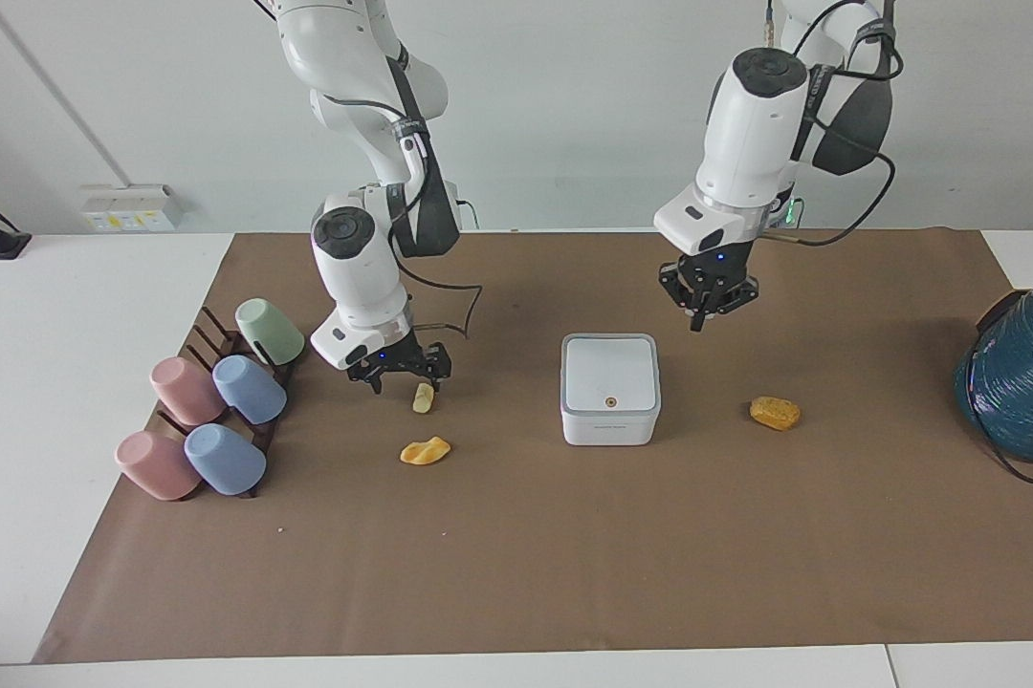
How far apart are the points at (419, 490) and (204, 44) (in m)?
1.375
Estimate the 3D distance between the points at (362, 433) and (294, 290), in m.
0.368
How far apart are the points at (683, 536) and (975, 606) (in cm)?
41.4
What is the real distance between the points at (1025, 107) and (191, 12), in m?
2.313
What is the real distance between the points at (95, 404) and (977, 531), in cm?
142.3
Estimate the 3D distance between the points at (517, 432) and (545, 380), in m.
0.107
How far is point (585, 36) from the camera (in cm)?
154.2
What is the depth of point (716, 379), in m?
1.037
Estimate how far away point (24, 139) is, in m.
1.699
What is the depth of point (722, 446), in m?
0.962
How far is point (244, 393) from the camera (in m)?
0.890
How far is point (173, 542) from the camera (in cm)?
85.3
